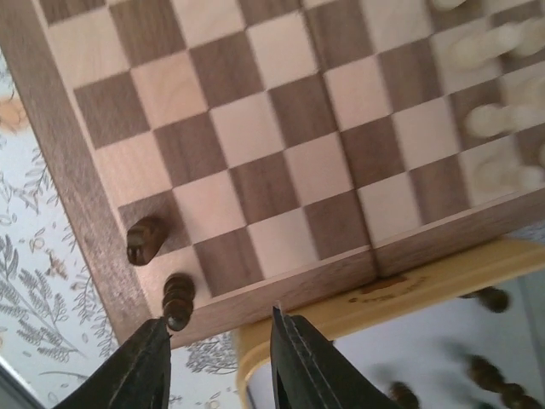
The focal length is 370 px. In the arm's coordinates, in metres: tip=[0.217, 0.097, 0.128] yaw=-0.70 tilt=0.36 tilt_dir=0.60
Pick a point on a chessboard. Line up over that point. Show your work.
Chessboard: pixel (253, 119)
Spot straight below the gripper: (213, 254)
Gap right in the picture ~ 0.021 m
Gap up in the picture ~ 0.068 m
Picture right, in the arm's axes = (cos(yaw), sin(yaw)) = (cos(-0.70), sin(-0.70)) = (0.765, -0.644)
Picture up, in the arm's axes = (-sin(yaw), cos(yaw)) = (0.644, 0.765)
Move = gap right * picture right + gap up * picture up = 0.021 * (0.765, -0.644) + 0.068 * (0.644, 0.765) = (0.060, 0.038) m
New position = tip + move = (0.217, 0.097) + (0.060, 0.038) = (0.277, 0.135) m
Distance to move = sqrt(0.060**2 + 0.038**2) = 0.071 m
Lined up before moving (within 0.02 m)? 0.071 >= 0.02, so no
